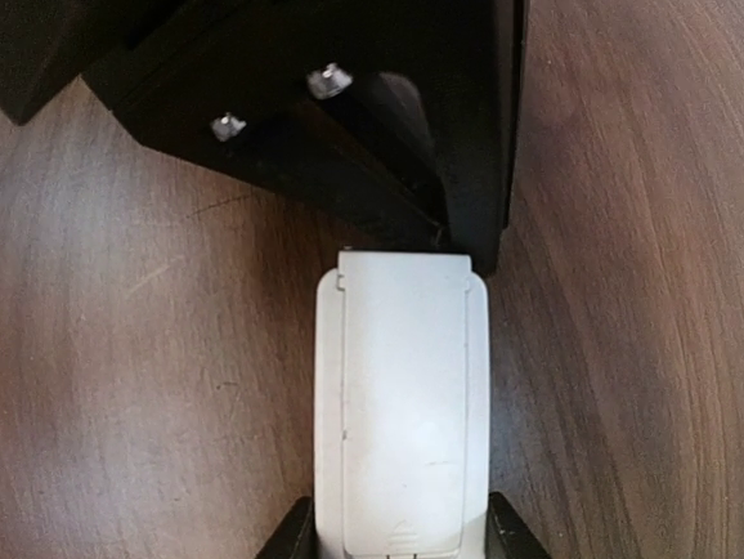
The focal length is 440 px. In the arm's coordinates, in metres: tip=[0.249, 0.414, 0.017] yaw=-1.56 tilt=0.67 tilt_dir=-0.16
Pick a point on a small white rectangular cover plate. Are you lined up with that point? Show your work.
Small white rectangular cover plate: at (402, 349)
Where the gripper would land, going straight down: (399, 517)
Gap right in the picture ~ -0.002 m
Gap up in the picture ~ 0.039 m
Picture right, in the arm's axes = (cos(yaw), sin(yaw)) = (cos(-1.56), sin(-1.56)) = (0.011, -1.000)
Picture up, in the arm's axes = (-sin(yaw), cos(yaw)) = (1.000, 0.011)
Move = gap right * picture right + gap up * picture up = -0.002 * (0.011, -1.000) + 0.039 * (1.000, 0.011) = (0.039, 0.002) m
New position = tip + move = (0.249, 0.414) + (0.039, 0.002) = (0.288, 0.416) m
Distance to move = sqrt(0.039**2 + 0.002**2) = 0.039 m
Lined up (within 0.02 m)? 0.039 >= 0.02, so no
